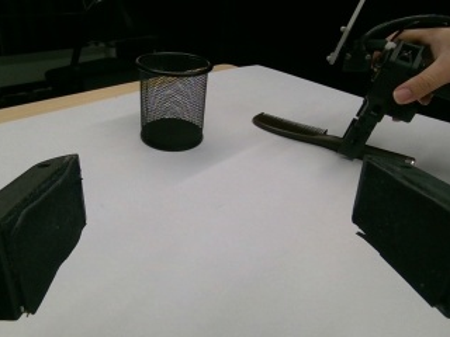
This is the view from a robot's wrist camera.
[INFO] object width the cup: 7.4 centimetres
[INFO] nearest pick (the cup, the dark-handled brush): The cup
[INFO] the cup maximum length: 12.7 centimetres
